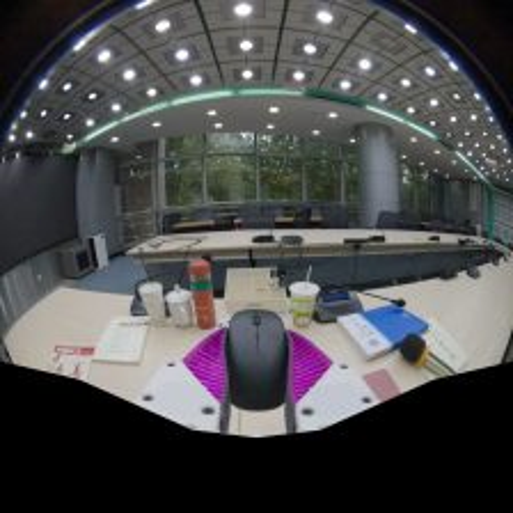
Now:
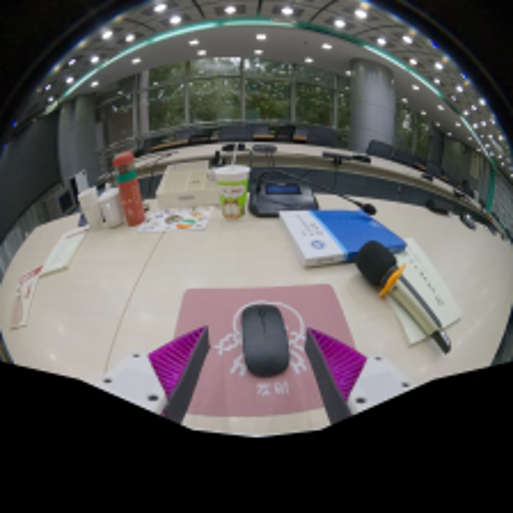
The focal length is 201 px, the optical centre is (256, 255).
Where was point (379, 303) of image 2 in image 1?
[415, 372]
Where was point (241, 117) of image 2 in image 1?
[256, 198]
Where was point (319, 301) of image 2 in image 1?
[381, 381]
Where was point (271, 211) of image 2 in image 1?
[330, 317]
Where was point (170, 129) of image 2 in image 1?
[188, 206]
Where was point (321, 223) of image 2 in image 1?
[370, 323]
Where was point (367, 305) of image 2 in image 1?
[408, 375]
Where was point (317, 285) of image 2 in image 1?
[377, 371]
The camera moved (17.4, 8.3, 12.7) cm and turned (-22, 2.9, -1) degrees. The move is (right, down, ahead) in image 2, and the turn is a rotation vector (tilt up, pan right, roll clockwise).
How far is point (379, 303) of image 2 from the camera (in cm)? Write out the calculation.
Match in image 1: (415, 372)
Lens distortion: too large to triangulate
Depth by eye ≈ 30.3 cm
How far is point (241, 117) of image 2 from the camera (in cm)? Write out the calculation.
Match in image 1: (256, 198)
Lens distortion: too large to triangulate
Depth by eye ≈ 416.0 cm
